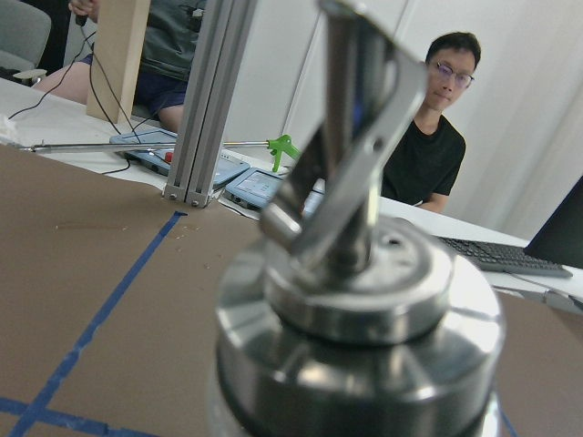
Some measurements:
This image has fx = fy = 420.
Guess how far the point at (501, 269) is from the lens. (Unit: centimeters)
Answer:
106.7 centimeters
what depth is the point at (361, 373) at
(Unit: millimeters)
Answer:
137 millimeters
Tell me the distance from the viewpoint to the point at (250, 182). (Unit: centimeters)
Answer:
103.2 centimeters
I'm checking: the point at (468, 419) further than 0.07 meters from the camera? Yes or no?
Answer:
Yes
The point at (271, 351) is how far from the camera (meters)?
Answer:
0.144 meters
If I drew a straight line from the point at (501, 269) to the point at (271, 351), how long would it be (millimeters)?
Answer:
1071 millimeters
